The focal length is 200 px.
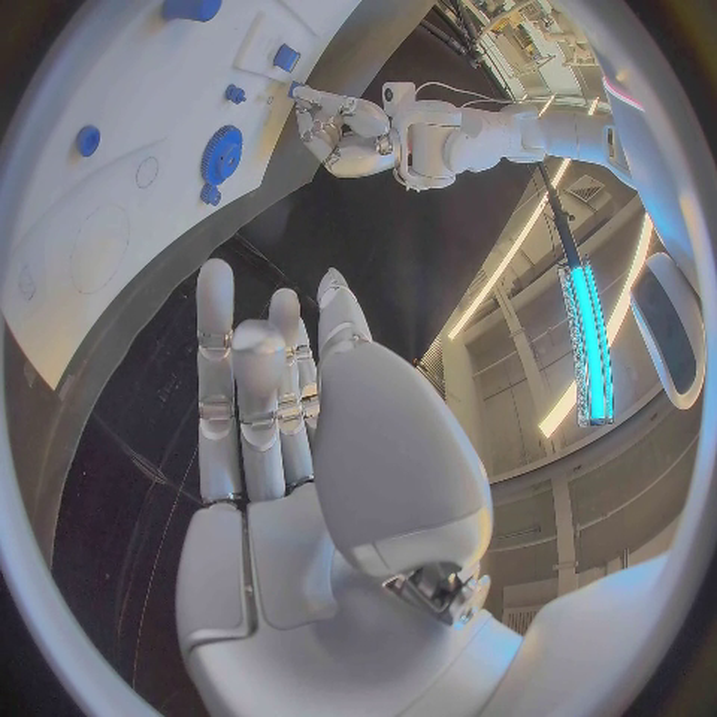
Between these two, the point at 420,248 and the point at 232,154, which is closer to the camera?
the point at 232,154

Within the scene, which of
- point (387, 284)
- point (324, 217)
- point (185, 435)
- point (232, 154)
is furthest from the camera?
point (387, 284)

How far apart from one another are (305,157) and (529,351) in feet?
7.35

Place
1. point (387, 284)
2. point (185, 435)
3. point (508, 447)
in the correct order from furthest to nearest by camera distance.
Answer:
point (508, 447), point (387, 284), point (185, 435)

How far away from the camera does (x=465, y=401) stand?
192.3cm

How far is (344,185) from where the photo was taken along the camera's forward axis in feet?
2.26

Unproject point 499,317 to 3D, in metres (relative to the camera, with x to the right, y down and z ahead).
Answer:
(1.983, -0.439, 2.270)

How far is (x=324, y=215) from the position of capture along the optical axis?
743 mm

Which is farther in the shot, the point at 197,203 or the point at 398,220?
the point at 398,220

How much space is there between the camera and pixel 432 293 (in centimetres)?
101.4

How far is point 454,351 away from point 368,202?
191.6 centimetres

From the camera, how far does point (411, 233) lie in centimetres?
83.4

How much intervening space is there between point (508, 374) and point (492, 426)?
582 millimetres

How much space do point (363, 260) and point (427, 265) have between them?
0.33m

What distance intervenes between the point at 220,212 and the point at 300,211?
1.817ft

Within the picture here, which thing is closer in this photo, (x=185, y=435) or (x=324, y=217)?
(x=185, y=435)

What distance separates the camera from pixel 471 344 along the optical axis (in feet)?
8.63

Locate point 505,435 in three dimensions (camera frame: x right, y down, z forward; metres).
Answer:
(1.733, 0.699, 1.831)

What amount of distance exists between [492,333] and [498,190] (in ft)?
6.77

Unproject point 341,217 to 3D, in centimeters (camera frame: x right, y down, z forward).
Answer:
(-4.4, -46.6, 75.8)

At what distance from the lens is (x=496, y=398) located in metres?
2.11

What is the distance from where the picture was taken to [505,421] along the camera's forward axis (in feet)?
6.23

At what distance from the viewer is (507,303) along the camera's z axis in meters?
1.97
